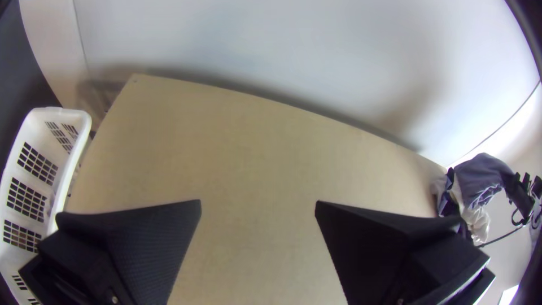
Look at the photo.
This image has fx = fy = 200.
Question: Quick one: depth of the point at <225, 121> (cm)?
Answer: ~39.2 cm

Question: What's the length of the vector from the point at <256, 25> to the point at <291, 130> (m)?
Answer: ~0.266 m

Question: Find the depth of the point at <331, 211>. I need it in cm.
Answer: ~8.6 cm

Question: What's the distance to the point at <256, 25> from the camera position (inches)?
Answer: ~15.2 in

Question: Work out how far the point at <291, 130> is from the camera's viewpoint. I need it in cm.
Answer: ~41.9 cm

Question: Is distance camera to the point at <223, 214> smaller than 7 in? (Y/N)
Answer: N

